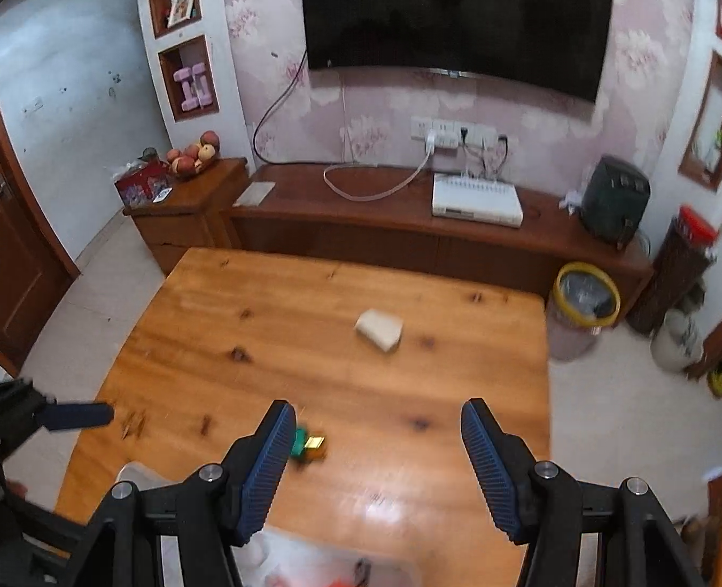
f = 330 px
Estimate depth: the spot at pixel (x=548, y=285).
It's roughly 111.0 cm from the lens.
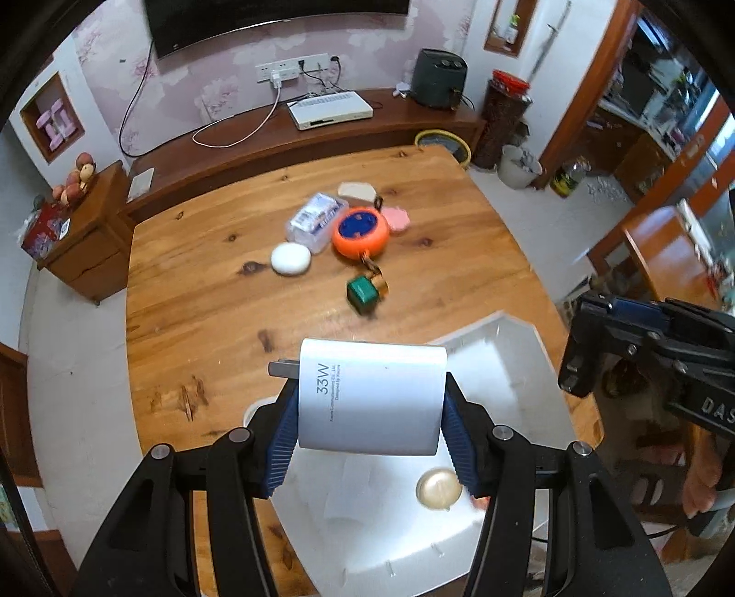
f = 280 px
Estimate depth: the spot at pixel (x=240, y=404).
It's roughly 30.1 cm from the lens.
